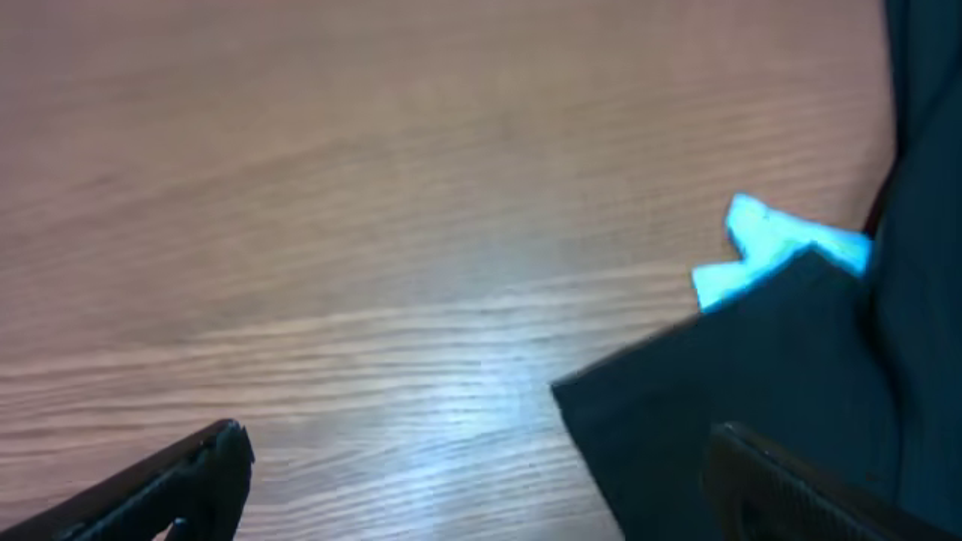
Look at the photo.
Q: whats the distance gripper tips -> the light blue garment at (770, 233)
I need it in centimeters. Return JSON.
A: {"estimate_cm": 24.0}
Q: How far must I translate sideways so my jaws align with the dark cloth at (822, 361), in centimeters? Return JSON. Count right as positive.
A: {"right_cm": 16.6}
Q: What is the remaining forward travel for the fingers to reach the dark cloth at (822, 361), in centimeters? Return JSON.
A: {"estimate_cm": 12.2}
